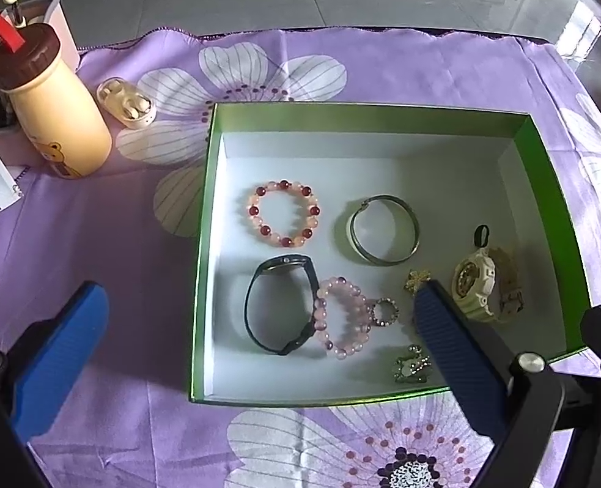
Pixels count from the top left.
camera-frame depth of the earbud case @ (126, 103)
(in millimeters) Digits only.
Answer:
322
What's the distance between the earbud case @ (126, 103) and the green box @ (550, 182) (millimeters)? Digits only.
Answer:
398
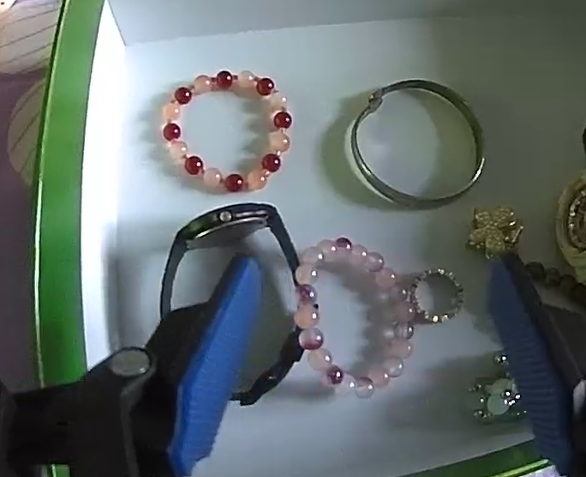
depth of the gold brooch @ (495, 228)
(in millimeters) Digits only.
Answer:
202
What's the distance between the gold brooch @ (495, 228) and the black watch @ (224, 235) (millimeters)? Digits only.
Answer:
107
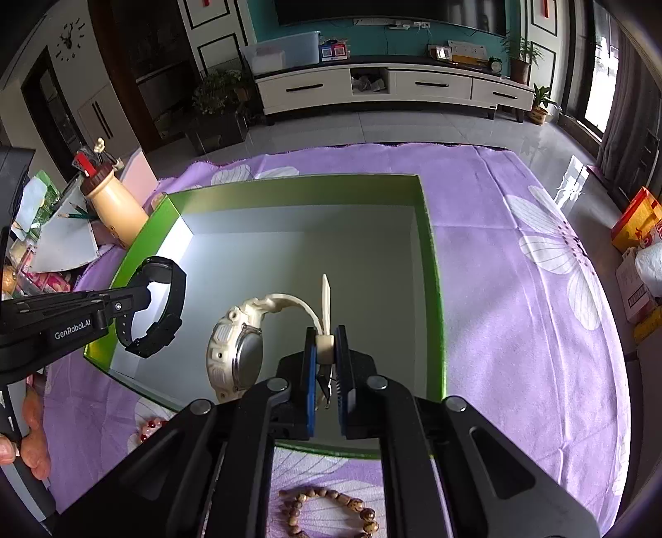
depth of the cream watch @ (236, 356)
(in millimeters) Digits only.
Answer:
106
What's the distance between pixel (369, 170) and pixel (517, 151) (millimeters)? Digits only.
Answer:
1502
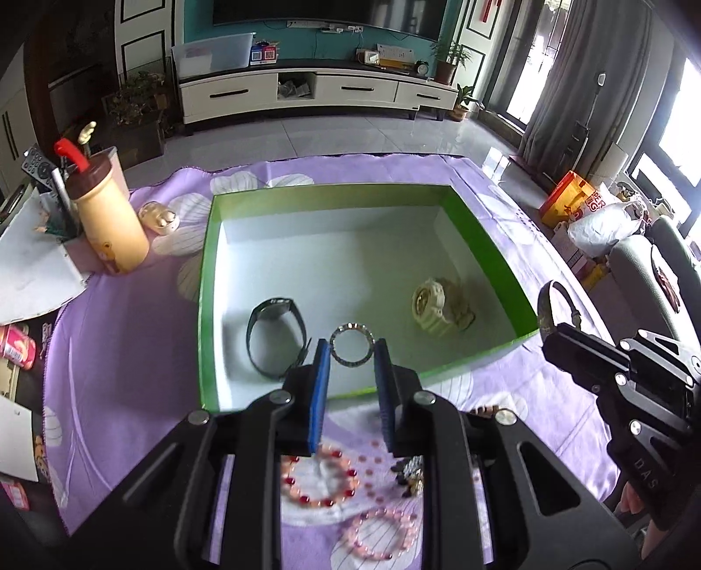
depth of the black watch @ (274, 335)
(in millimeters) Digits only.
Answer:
239
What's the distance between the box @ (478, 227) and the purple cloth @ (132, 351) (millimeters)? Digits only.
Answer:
392
